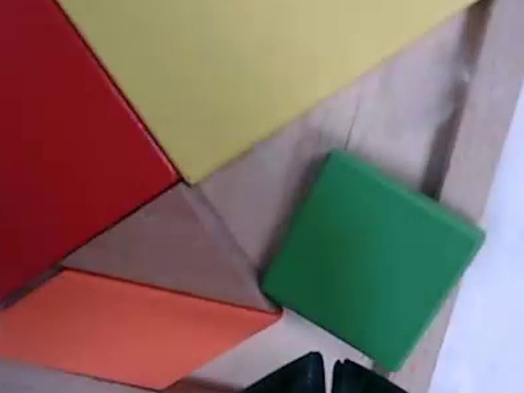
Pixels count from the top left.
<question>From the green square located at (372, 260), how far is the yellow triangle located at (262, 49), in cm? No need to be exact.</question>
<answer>5</answer>
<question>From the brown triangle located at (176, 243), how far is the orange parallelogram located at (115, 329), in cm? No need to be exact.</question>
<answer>3</answer>
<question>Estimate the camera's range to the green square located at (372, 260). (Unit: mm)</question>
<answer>134</answer>
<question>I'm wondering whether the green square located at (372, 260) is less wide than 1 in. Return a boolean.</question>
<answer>False</answer>
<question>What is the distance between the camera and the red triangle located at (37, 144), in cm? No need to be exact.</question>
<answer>13</answer>
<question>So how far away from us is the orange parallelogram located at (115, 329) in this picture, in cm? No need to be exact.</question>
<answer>14</answer>
